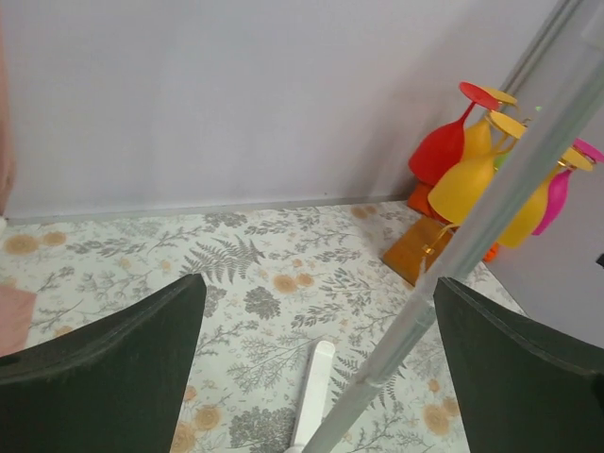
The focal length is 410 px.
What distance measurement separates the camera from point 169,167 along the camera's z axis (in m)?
0.68

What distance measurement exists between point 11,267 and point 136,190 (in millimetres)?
206

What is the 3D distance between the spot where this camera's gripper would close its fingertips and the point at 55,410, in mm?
94

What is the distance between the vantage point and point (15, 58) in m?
0.48

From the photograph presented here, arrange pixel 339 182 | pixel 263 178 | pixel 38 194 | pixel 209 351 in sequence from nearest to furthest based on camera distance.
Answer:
pixel 209 351
pixel 38 194
pixel 263 178
pixel 339 182

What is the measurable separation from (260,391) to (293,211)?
1.275 ft

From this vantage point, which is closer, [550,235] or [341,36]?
[341,36]

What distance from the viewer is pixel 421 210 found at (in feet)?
3.23

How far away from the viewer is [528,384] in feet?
0.26

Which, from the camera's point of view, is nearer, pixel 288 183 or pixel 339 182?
pixel 288 183

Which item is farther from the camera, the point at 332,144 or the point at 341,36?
the point at 332,144

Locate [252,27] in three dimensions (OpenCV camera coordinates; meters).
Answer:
(-0.068, -0.277, 0.571)

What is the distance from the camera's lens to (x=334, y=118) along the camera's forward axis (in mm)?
760

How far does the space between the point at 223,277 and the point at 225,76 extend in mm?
308

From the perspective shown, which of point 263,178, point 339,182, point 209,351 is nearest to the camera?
point 209,351

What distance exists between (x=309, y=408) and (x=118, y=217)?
43.0 centimetres

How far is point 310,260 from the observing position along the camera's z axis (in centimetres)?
74.9

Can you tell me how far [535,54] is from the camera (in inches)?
33.05

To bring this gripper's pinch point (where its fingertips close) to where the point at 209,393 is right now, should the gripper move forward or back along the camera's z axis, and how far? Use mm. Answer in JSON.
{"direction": "forward", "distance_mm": 372}

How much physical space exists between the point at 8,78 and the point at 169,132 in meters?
0.20

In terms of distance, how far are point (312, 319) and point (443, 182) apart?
0.31m

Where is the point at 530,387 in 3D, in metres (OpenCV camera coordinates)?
(0.046, 0.032, 0.078)

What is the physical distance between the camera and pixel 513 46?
0.82 metres

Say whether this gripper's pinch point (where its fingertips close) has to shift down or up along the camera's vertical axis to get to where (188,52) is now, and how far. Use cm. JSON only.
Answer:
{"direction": "up", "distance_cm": 25.6}

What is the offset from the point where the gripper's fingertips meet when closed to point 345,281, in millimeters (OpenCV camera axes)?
(74, 81, 591)

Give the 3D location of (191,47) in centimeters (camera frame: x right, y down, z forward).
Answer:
(-14.9, -24.1, 55.6)

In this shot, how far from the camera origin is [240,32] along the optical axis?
1.868 ft
